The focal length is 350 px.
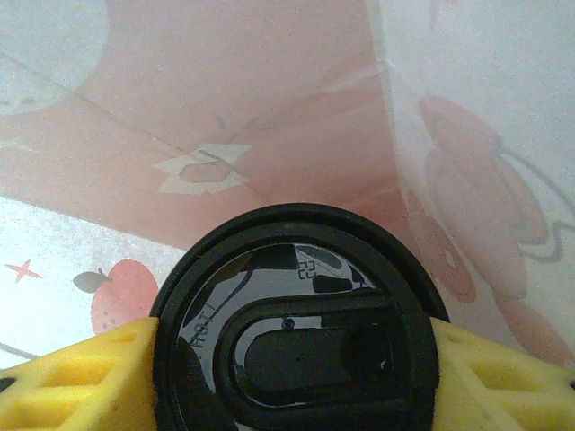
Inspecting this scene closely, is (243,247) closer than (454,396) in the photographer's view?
No

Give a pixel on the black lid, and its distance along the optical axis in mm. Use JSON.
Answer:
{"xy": [287, 296], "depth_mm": 94}

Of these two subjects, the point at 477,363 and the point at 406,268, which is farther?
the point at 406,268

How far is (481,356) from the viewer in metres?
0.07

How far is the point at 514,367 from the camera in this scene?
7.1cm

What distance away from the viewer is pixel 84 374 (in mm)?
72

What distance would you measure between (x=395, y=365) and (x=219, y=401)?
0.141 ft

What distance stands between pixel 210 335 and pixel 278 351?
0.060ft

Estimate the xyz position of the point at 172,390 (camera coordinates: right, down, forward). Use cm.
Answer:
(-2.7, 4.3, 8.5)

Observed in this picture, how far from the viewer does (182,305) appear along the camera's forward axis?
0.10 meters

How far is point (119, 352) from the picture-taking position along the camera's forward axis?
74 mm

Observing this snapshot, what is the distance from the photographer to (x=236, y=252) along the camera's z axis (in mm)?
99

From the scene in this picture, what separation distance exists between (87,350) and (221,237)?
0.140 feet

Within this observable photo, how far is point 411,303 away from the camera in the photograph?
87 millimetres

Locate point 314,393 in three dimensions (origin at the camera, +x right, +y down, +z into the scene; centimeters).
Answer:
(0.7, 4.2, 8.3)

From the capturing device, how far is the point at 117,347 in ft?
0.25
